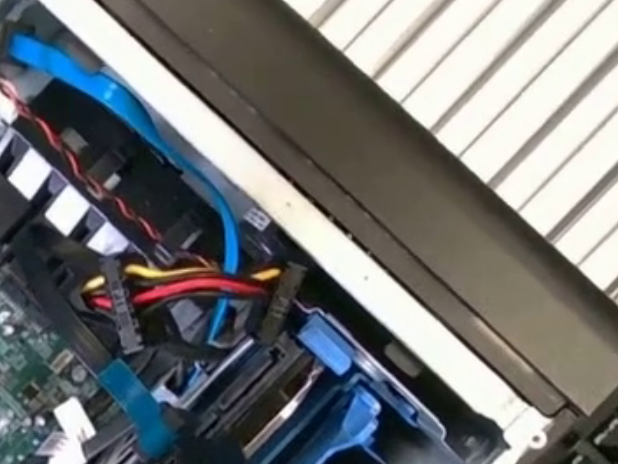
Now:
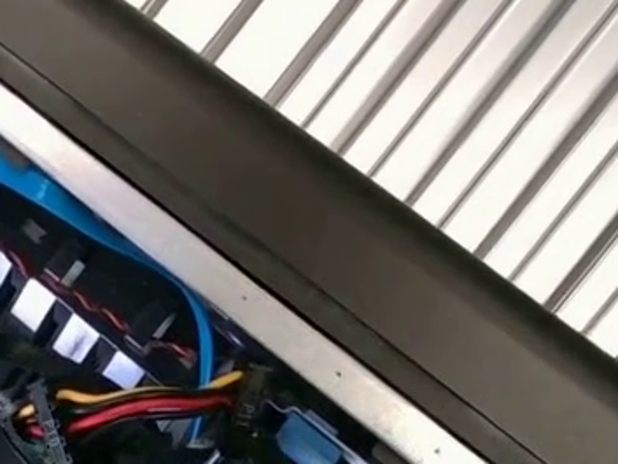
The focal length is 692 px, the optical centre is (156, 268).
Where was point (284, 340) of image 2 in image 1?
[320, 244]
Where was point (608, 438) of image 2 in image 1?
[587, 349]
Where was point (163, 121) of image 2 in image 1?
[231, 38]
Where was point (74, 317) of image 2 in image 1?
[107, 225]
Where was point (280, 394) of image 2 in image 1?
[308, 295]
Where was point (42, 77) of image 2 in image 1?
out of view
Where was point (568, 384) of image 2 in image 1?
[559, 301]
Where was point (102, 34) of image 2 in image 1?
out of view
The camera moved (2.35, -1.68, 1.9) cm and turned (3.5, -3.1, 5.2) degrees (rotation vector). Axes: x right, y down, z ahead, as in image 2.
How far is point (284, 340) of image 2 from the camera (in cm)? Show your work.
In image 1: (320, 244)
Lens distortion: small
Without the rotation = (320, 244) rotated by (-3.5, 3.1, -5.2) degrees = (359, 270)
Disparity in x = 359 - 284 = 75 px
Pixels from centre = 359 - 156 = 203 px
Depth = (focal length · move right - pixels from centre · move ahead) / disparity = (692 · 2.35 - 203 · 1.9) / 75 = (1626.2 - 385.7) / 75 = 1240.5 / 75 = 16.5 cm
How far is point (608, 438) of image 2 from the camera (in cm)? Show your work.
In image 1: (587, 349)
Lens distortion: small
Without the rotation = (587, 349) rotated by (-3.5, 3.1, -5.2) degrees = (652, 353)
Disparity in y = 353 - 438 = -85 px
Pixels from centre = 353 - 268 = 85 px
Depth = (focal length · move down - pixels from centre · move ahead) / disparity = (692 · (-1.68) - 85 · 1.9) / (-85) = (-1162.56 - 161.5) / (-85) = -1324.06 / (-85) = 15.6 cm
